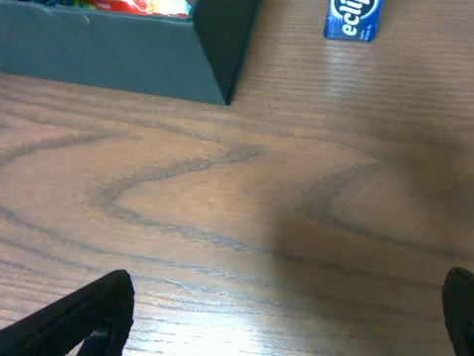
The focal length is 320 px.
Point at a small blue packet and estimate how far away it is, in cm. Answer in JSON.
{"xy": [353, 16], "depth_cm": 22.4}
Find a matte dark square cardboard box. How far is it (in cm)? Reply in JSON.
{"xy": [173, 57], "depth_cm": 18.8}
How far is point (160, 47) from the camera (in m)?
0.183
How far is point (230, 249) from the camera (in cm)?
19.6
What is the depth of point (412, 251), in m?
0.188
